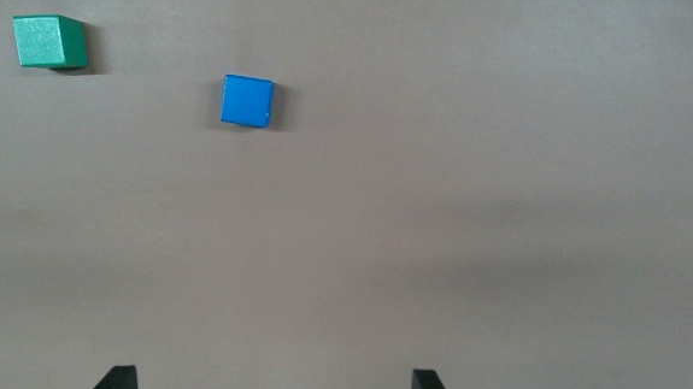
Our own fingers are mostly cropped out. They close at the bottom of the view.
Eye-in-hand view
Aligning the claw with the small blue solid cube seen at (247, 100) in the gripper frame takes 2.1 inches left and 5.4 inches up.
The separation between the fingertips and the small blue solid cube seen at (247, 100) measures 15.0 inches.
